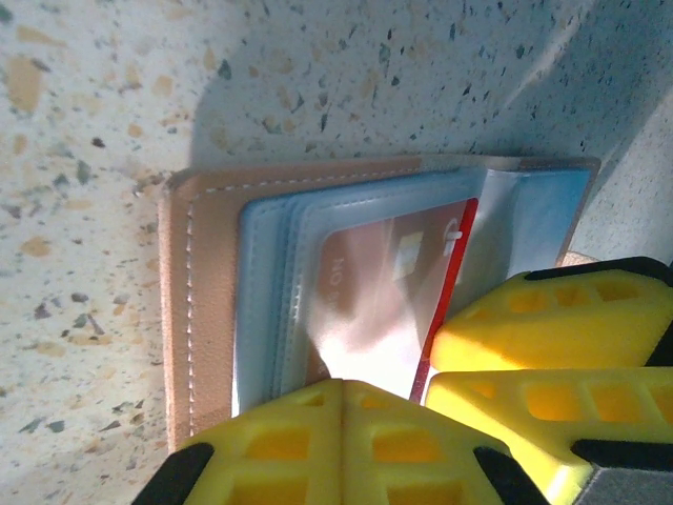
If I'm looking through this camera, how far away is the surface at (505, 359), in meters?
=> 0.119 m
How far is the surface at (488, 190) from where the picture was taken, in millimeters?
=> 110 mm
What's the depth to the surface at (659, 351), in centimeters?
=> 10.7 cm
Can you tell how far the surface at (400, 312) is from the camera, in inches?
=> 4.1 in
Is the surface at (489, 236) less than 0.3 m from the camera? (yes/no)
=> yes
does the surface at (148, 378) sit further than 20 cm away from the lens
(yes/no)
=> no
